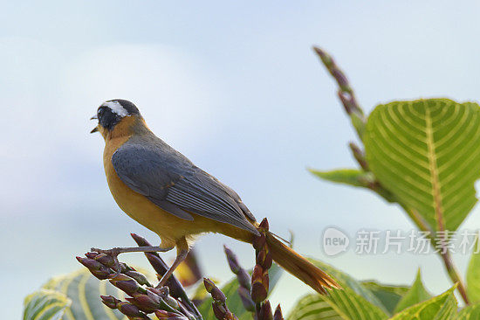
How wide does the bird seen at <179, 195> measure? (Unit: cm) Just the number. 7.0
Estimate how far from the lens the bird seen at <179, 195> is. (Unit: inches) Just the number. 23.5
